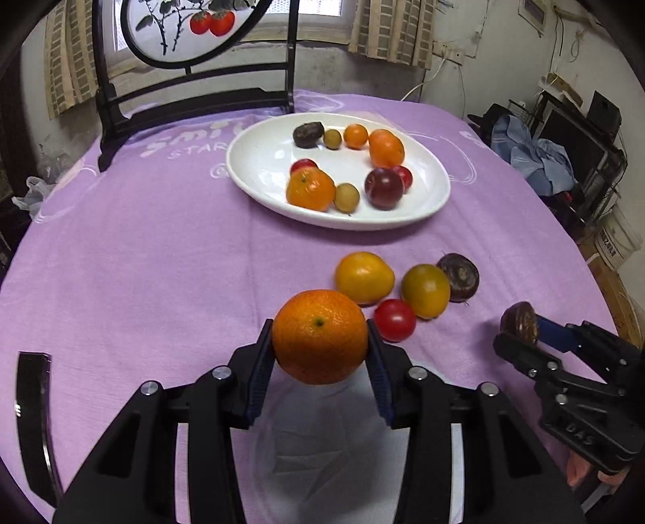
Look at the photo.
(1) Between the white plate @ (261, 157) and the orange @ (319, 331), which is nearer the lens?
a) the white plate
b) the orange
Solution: b)
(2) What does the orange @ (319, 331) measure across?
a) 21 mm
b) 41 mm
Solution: b)
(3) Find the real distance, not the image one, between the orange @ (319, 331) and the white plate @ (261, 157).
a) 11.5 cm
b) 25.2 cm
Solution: b)
